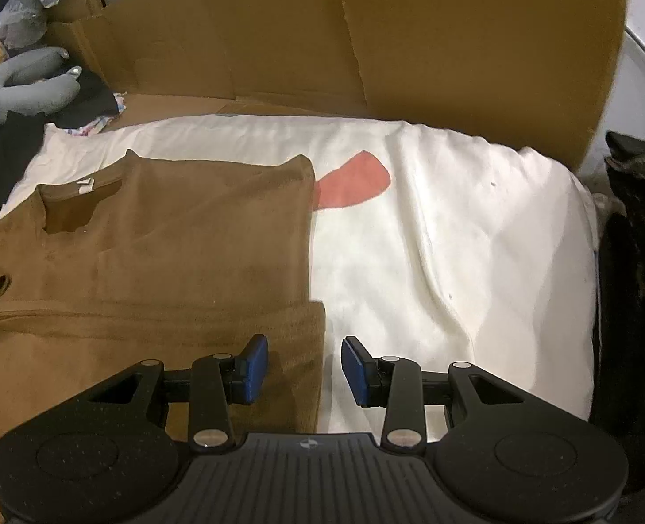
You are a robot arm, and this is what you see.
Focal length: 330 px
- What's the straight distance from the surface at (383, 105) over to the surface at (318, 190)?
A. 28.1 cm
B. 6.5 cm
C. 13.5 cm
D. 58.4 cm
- C
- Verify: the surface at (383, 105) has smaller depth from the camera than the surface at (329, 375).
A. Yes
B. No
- B
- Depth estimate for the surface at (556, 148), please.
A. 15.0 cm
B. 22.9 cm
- B
